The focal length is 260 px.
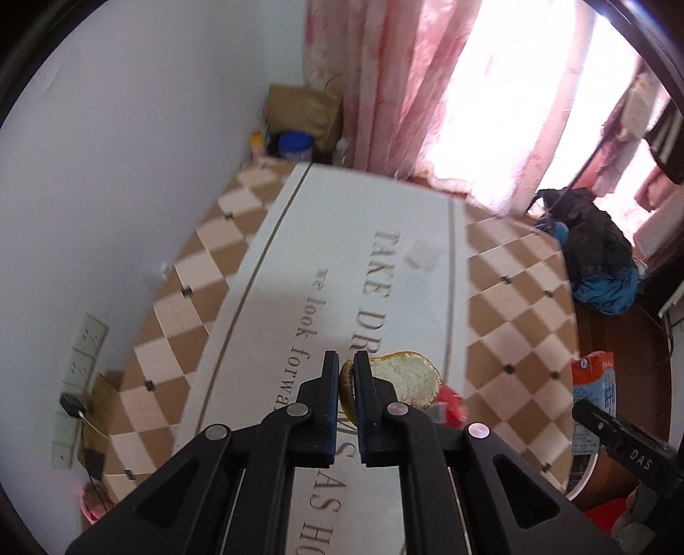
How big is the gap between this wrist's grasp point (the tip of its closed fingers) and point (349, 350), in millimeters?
126

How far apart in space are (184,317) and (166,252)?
0.51 m

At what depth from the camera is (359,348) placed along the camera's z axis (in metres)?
0.26

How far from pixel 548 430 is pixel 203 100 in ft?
3.33

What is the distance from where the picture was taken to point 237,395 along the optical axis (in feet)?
0.74

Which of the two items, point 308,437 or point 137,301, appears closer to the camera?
point 308,437

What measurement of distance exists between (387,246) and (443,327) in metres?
0.12

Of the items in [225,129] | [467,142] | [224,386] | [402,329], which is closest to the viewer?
[224,386]

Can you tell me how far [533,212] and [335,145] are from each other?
986mm

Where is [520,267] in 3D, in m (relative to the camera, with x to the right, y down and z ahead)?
(0.252, -0.032, 0.314)

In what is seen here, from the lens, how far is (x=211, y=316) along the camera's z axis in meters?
0.26

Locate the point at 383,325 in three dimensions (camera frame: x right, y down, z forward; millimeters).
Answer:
(41, 37, 268)

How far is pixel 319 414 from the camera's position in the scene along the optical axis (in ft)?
0.23

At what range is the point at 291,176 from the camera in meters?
0.37

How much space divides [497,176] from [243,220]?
36.27 inches

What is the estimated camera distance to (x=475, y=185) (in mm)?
923

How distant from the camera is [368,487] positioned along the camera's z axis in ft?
0.63

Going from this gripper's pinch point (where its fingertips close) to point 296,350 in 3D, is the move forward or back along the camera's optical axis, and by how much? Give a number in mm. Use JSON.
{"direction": "forward", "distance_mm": 121}

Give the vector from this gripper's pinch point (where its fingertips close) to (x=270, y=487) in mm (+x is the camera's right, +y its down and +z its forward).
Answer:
(-15, 8, -88)

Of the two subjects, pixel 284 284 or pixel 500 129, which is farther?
pixel 500 129

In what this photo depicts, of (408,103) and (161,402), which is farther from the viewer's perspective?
(408,103)

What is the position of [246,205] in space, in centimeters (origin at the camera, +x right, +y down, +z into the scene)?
(-13.8, -11.8, 33.8)

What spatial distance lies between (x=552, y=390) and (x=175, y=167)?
90.8 cm

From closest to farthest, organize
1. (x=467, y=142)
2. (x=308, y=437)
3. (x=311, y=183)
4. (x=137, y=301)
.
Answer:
1. (x=308, y=437)
2. (x=311, y=183)
3. (x=137, y=301)
4. (x=467, y=142)

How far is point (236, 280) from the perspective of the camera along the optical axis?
11.16 inches

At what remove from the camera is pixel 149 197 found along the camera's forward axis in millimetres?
497

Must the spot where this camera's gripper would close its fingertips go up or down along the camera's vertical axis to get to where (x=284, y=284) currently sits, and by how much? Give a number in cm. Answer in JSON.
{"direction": "up", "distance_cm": 4.0}
